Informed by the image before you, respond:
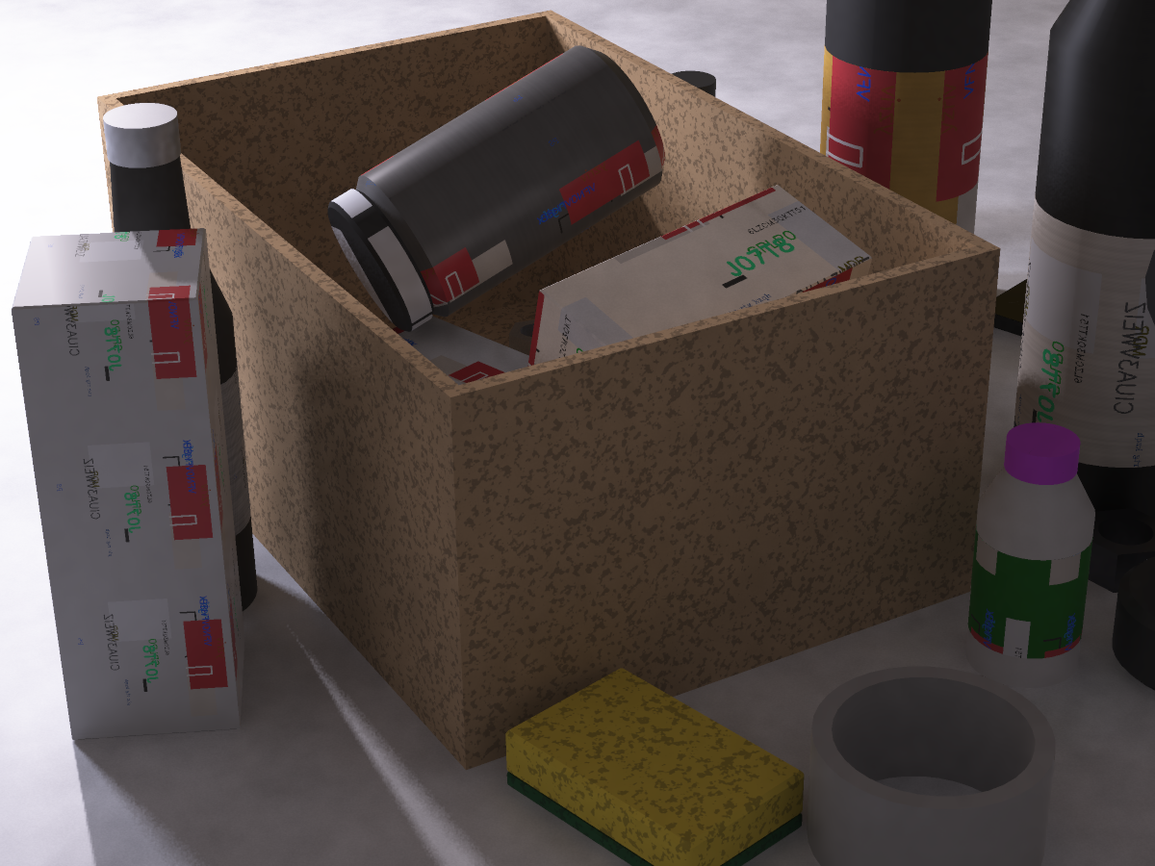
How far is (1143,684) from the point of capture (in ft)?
3.170

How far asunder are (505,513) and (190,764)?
0.174 meters

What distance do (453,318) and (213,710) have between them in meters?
0.398

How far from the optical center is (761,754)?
0.881 meters

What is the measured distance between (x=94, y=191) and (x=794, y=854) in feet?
2.568

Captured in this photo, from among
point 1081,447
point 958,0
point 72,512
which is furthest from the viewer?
point 958,0

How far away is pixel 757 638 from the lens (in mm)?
973

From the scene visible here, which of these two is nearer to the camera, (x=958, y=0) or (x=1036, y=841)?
(x=1036, y=841)

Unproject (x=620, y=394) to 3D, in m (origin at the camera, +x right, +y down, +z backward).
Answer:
(0.017, -0.015, -0.878)

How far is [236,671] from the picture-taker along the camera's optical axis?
3.083 feet

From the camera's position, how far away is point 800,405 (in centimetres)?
93.0

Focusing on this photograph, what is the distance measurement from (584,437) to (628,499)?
4.0 centimetres

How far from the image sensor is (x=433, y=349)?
3.401ft

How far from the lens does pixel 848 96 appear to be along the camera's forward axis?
1212mm

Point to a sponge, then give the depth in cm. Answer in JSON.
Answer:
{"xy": [654, 776], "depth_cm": 86.9}

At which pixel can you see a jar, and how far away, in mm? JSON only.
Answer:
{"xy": [499, 187], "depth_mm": 1016}

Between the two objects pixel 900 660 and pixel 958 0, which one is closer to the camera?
pixel 900 660

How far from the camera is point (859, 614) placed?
1000 mm

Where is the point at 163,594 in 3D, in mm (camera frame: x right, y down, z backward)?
(-166, 65, -909)
